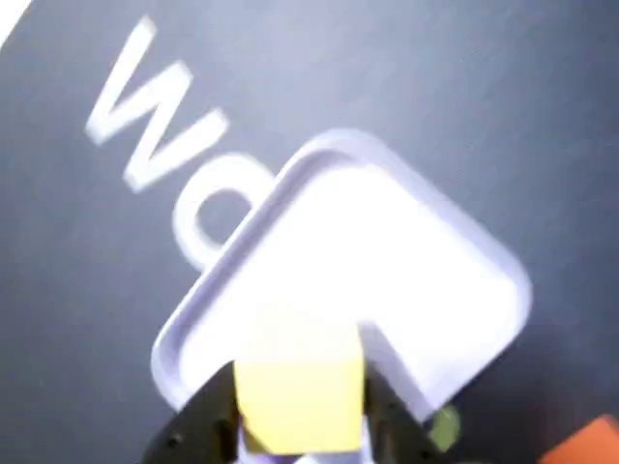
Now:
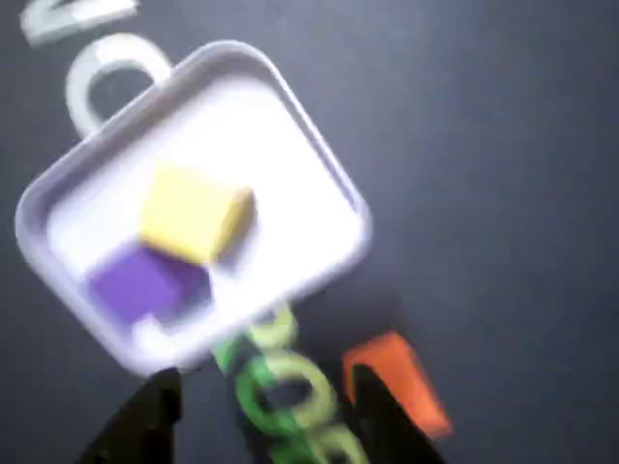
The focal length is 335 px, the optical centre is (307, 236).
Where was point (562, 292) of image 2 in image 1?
out of view
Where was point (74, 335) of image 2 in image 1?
out of view
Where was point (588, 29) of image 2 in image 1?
out of view
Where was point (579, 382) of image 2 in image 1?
out of view
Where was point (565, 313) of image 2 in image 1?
out of view
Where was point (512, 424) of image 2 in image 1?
out of view
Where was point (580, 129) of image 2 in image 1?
out of view
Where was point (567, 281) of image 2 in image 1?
out of view
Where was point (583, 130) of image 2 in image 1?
out of view
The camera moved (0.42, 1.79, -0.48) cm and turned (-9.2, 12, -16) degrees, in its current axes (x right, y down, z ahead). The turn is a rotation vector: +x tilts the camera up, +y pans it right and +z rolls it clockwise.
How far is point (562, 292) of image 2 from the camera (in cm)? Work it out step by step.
Same point in image 1: out of view, so can't triangulate
Depth ≈ 13.1 cm
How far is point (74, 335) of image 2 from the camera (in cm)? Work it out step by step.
Same point in image 1: out of view, so can't triangulate
Depth ≈ 14.2 cm
